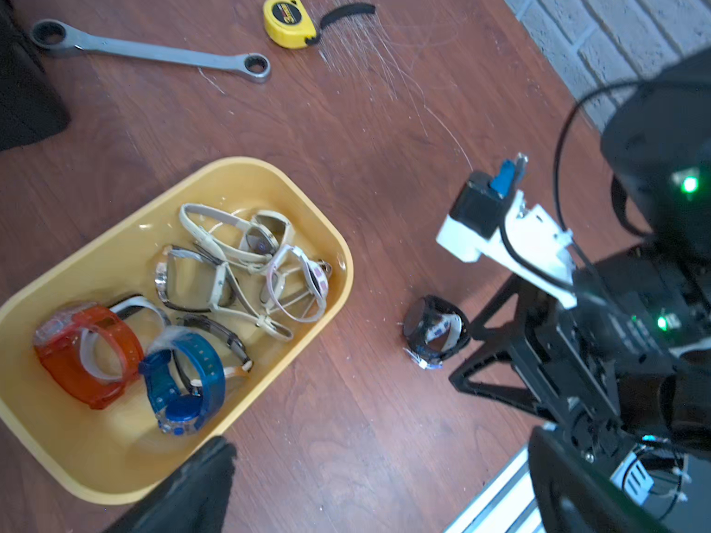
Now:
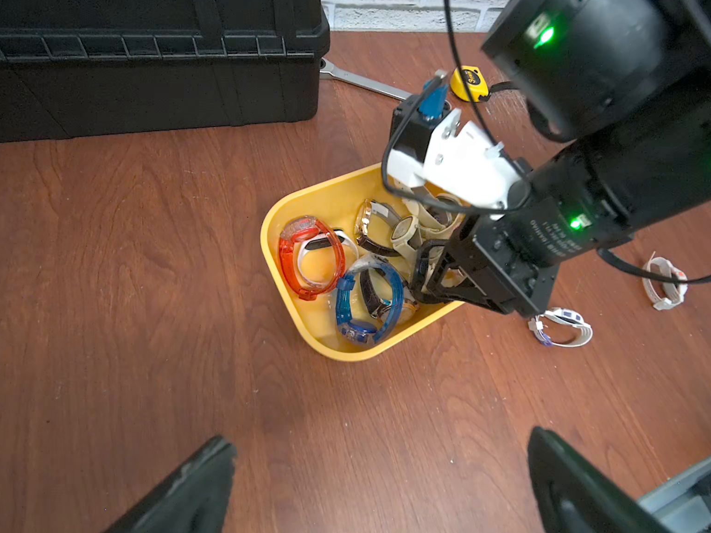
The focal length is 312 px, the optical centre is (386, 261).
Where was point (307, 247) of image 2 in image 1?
[94, 331]
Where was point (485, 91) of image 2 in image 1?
[311, 31]
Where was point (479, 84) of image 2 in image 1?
[299, 23]
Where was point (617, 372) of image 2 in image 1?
hidden
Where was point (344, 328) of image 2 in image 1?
[159, 421]
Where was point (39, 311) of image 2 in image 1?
out of view
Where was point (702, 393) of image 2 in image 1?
hidden
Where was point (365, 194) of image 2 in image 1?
[159, 239]
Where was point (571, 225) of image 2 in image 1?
moved
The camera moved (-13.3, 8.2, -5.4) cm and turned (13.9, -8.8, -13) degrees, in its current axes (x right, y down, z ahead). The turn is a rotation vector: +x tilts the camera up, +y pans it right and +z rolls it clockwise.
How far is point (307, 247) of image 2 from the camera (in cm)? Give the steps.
Same point in image 1: (94, 331)
Lens distortion: small
Corrected for the turn = (94, 331) rotated by (-13.9, 8.8, 13) degrees = (145, 341)
Shift in x = 145 - 307 = -162 px
Pixels from centre = 145 - 386 = -241 px
Depth = (focal length * move right - pixels from centre * move ahead) / shift = (312 * (-13.3) - (-241) * (-5.4)) / (-162) = (-4149.6 - 1301.4) / (-162) = -5451 / (-162) = 33.6 cm
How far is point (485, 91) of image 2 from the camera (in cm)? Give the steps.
Same point in image 1: (311, 31)
Lens distortion: small, but non-square pixels can throw off triangulation
Depth by eye ~ 50.2 cm
